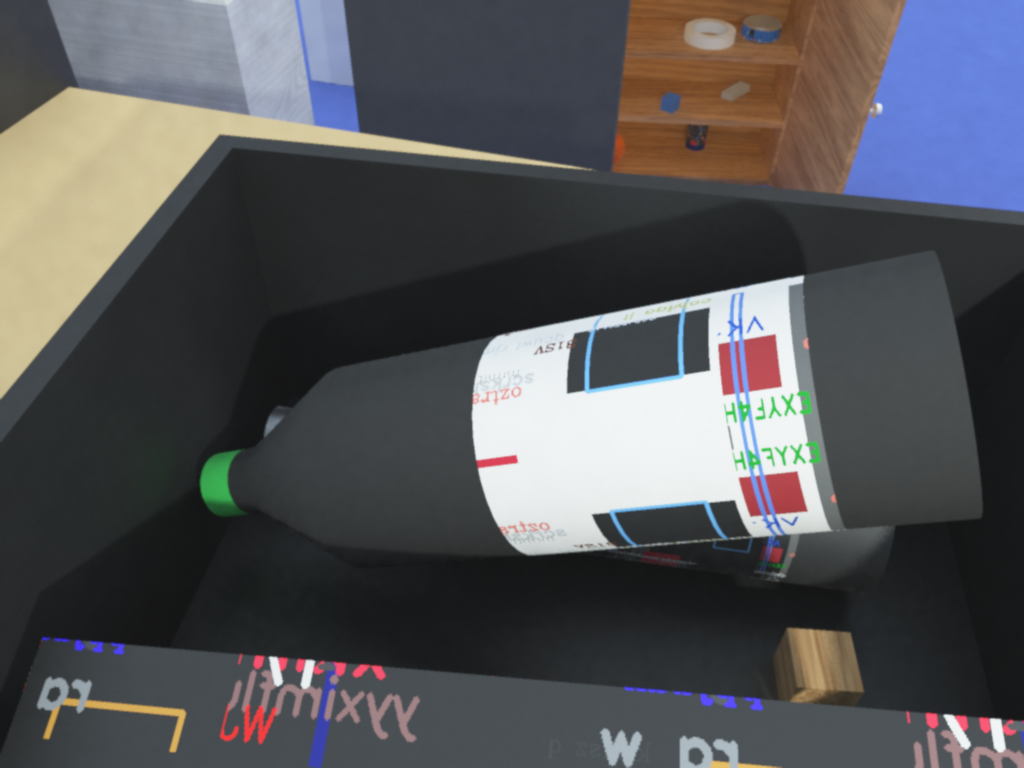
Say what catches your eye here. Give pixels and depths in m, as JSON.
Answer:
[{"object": "cube", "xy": [817, 668], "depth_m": 0.368}]

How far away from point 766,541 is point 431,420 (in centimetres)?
17.3

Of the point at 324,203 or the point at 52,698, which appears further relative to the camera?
the point at 324,203

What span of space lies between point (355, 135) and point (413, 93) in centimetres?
108.2

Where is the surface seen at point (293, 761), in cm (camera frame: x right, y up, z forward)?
(-6.2, -10.7, 24.1)

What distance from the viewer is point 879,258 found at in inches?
15.26

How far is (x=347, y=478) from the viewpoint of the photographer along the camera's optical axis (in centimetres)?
32.2

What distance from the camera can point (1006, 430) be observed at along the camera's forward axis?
0.405 m

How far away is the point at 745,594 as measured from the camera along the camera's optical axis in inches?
16.74

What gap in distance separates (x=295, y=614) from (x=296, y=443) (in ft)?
0.395

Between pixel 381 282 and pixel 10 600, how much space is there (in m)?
0.227

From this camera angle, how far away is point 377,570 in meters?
0.432

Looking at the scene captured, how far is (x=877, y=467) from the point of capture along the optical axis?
0.253 metres

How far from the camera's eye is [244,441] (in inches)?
18.00

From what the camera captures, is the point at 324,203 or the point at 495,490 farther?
the point at 324,203

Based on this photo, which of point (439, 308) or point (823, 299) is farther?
point (439, 308)

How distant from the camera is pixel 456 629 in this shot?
40.9cm

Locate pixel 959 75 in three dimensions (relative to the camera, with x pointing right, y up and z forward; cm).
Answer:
(133.1, 91.8, 253.5)
